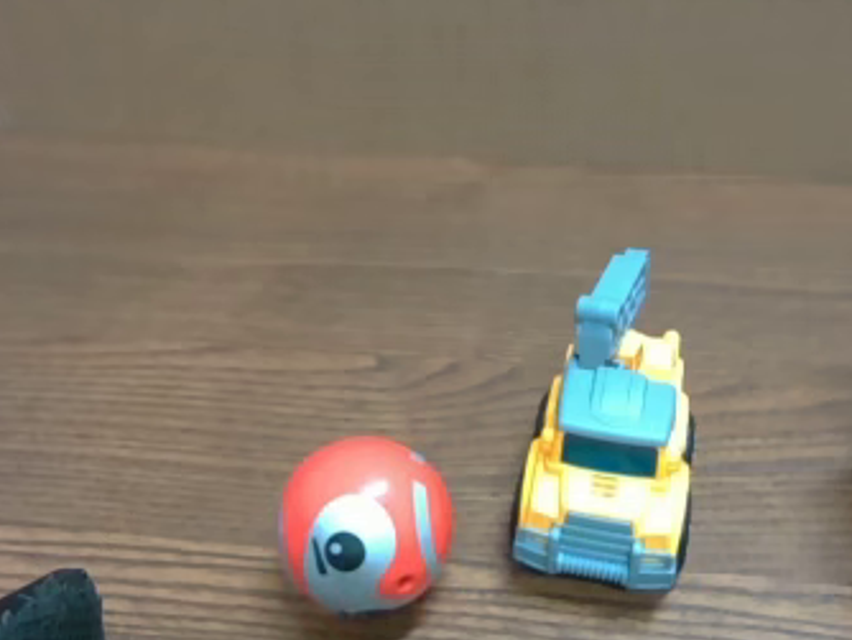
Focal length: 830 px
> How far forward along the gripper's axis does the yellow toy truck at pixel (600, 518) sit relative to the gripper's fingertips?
approximately 5.8 inches
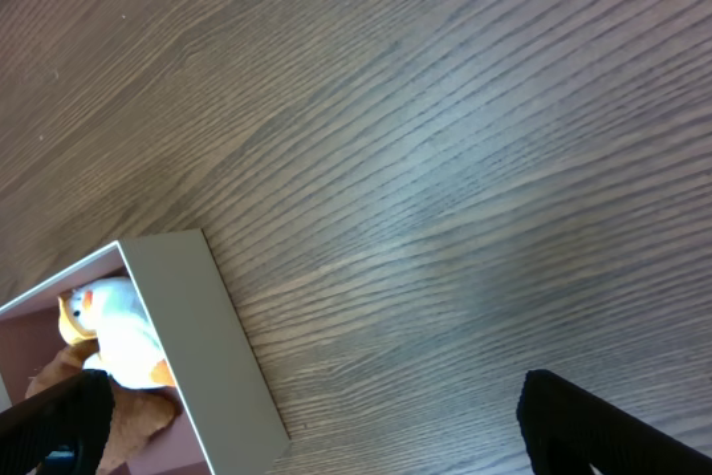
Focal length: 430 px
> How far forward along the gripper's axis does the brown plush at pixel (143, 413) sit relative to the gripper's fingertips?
approximately 7.6 inches
